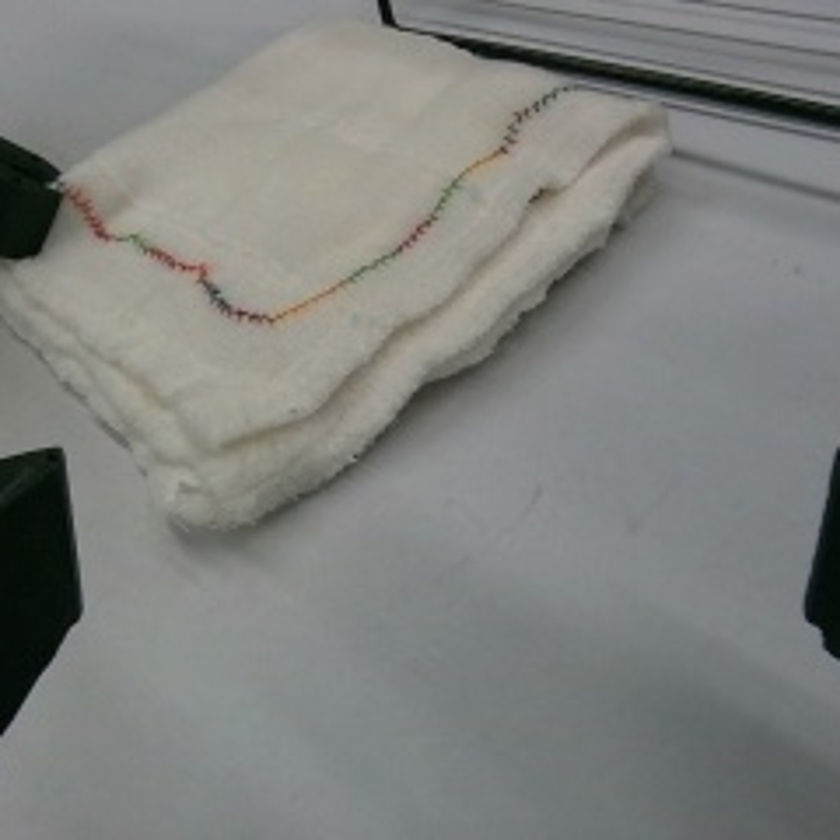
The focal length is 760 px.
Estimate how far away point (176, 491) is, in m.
0.15
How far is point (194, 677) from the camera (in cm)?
14.0
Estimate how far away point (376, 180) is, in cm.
19.2
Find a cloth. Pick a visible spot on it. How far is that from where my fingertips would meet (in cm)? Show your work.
Where the fingertips would meet: at (429, 463), depth ≈ 11.2 cm
Cloth: at (316, 236), depth ≈ 18.3 cm
Forward = object depth − fingertip depth = 18.3 − 11.2 = 7.1 cm
Right of the fingertips ≈ -2.2 cm
Down from the fingertips ≈ -5.1 cm
Straight-line distance = √(forward² + right² + down²) = √(7.1² + (-2.2)² + (-5.1)²) = 9.0 cm
